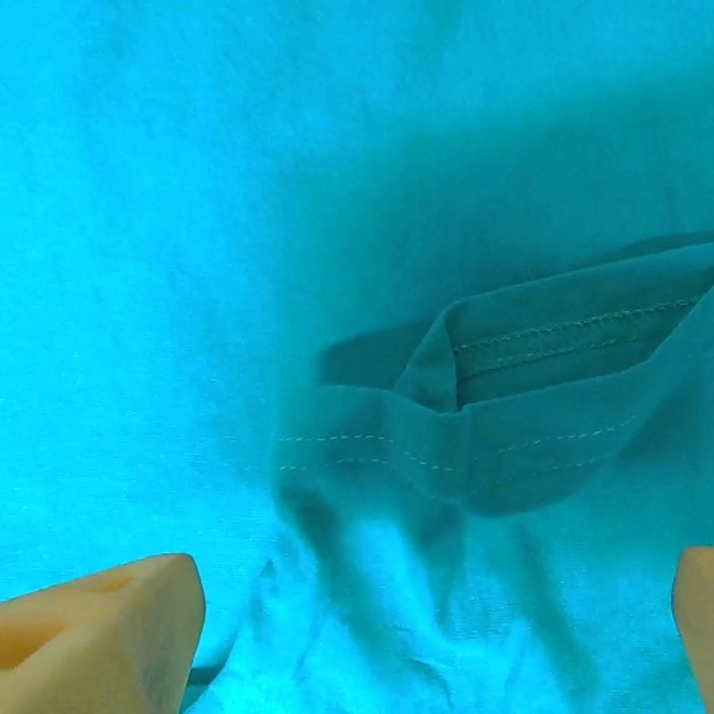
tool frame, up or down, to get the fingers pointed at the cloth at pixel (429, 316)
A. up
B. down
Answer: A
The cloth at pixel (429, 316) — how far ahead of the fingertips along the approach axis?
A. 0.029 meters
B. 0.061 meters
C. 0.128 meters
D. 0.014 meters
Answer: B
